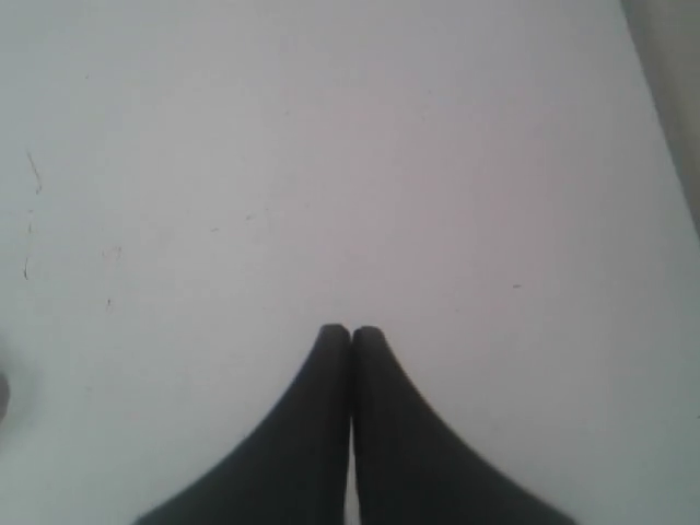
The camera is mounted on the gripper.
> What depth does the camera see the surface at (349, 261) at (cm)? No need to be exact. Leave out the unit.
37
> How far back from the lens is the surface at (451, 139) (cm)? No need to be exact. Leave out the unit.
40
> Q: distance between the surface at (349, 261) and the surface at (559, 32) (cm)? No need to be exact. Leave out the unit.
25
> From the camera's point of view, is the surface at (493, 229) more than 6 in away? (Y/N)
Y
